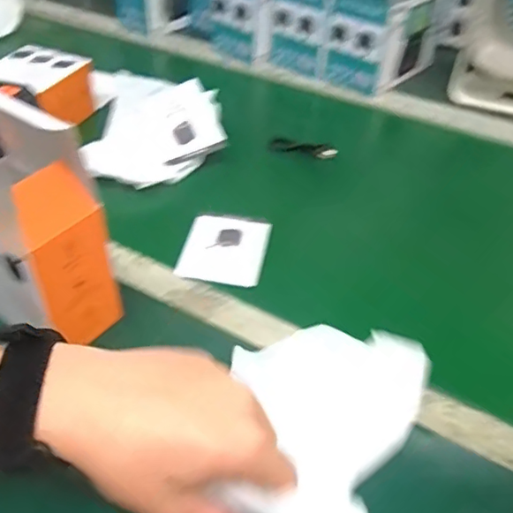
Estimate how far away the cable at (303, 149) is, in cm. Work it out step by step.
Endpoints: (269, 143), (337, 154)
Actual size ~ 8.0 cm
Size in the image = sqrt((337 - 269)**2 + (154 - 143)**2) = 69 px
Focal length ~ 550 px
Depth = focal length * actual size / size in the image = 550 * 8.0 / 69 = 63.8 cm
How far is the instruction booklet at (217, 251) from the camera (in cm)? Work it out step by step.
Endpoints: (184, 243), (264, 258)
Actual size ~ 7.7 cm
Size in the image = sqrt((264 - 184)**2 + (258 - 243)**2) = 81 px
Depth = focal length * actual size / size in the image = 550 * 7.7 / 81 = 52.3 cm
